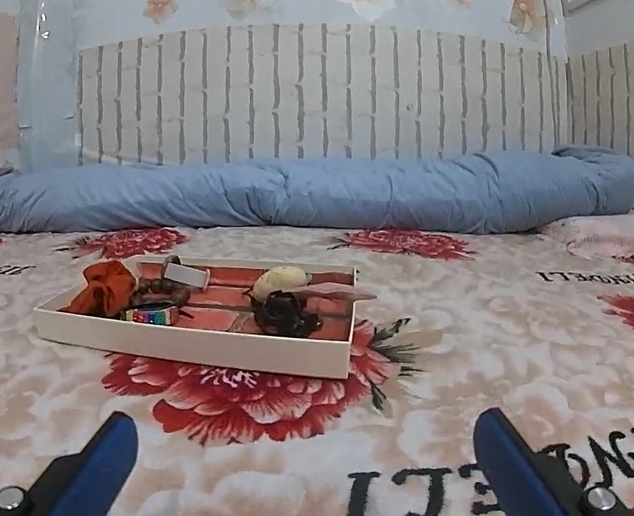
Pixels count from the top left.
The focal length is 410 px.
### I'd like to know which is nearer the camera: the point at (629, 491) or the point at (210, 15).
point at (629, 491)

### How far away from the viewer does the point at (405, 452) sit, in meters? Number only.
0.25

### Which lies at the greater depth: the point at (484, 211) or the point at (103, 127)?
point at (103, 127)

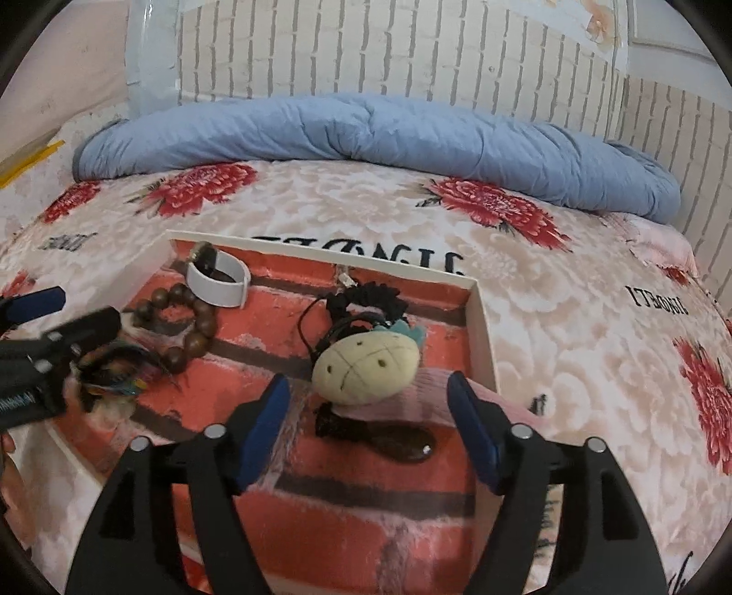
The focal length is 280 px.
### I'd like to know which is nearer the camera: the point at (482, 82) or the point at (233, 127).
point at (233, 127)

### How far away from the viewer does the point at (153, 440) sit, in meters? Number only.
0.13

### Which lies at the greater depth: the point at (324, 191) or the point at (524, 376)?
point at (324, 191)

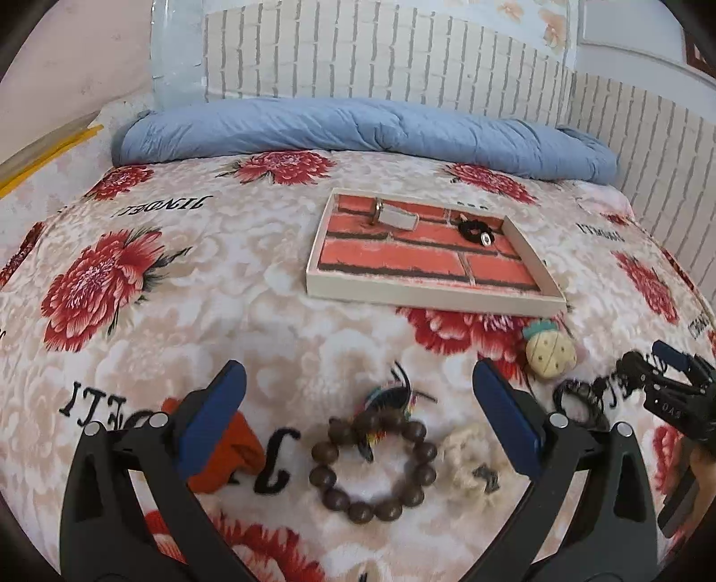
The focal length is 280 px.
### I'd like to know which is nearer the camera: the point at (389, 66) or the point at (405, 423).
point at (405, 423)

### How far away from the viewer does the point at (398, 381) sit, in meters? Number only.
0.24

### Which lies at the greater depth: the point at (481, 207) or the point at (310, 240)?
point at (481, 207)

